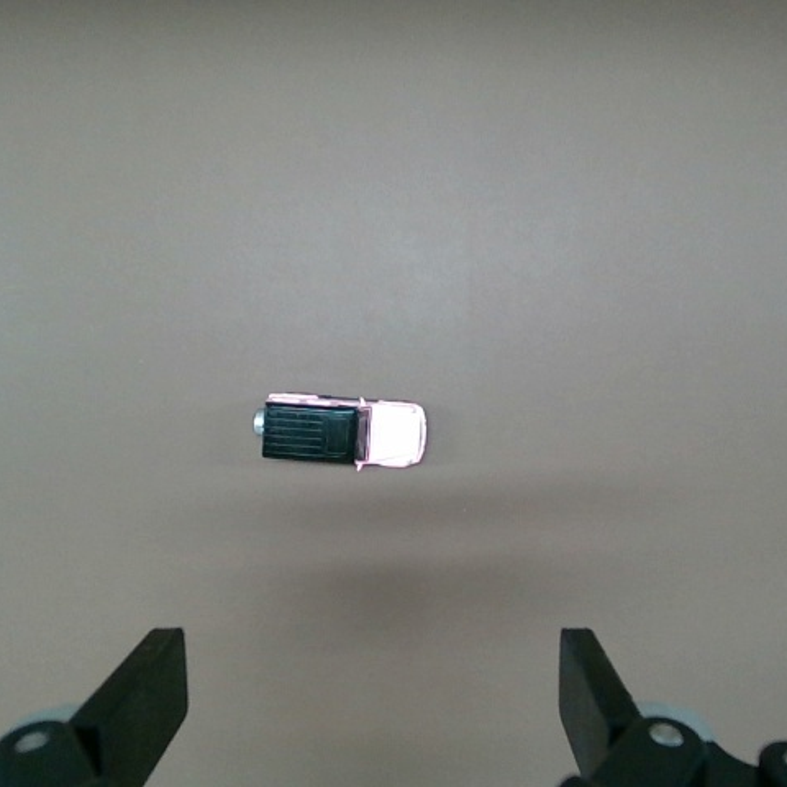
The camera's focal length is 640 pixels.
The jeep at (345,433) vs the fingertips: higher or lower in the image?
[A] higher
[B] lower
A
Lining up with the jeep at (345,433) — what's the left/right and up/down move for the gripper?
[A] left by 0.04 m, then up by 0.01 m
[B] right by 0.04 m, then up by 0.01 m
A
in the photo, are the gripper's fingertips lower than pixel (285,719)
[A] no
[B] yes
A
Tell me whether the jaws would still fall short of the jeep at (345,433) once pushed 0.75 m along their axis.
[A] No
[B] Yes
A
